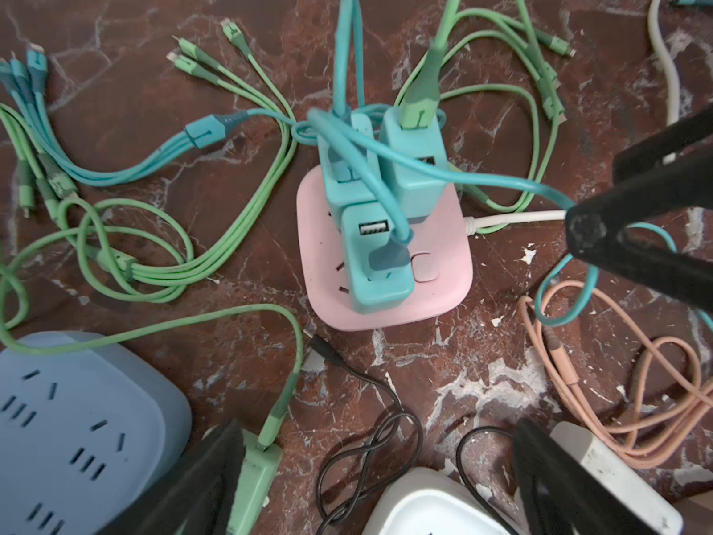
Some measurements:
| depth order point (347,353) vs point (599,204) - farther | Point (347,353). |
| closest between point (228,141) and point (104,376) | Point (104,376). |
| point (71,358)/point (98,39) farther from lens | Point (98,39). |
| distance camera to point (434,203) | 147 millimeters. |
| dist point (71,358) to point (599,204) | 237 millimeters. |
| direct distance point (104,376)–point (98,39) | 237 millimeters. |
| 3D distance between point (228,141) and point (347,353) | 163 millimeters. |
